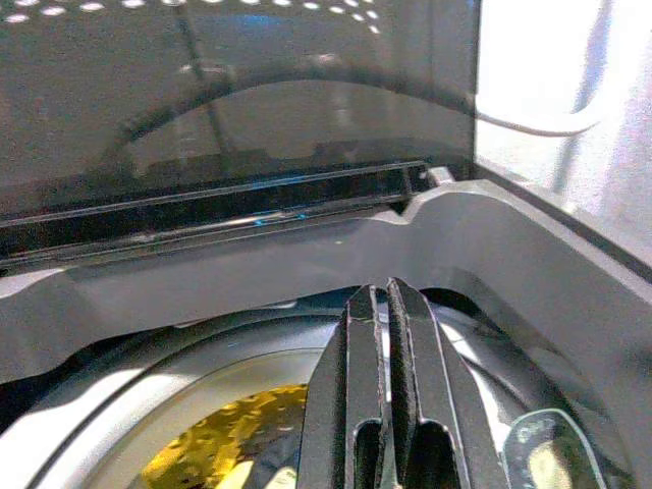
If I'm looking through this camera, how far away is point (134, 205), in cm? 30.3
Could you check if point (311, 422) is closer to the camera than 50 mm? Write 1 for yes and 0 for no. 0
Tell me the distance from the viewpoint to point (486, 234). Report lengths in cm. 30.7
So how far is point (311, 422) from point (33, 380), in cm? 36.0
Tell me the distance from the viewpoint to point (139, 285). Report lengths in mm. 317
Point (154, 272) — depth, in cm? 31.4
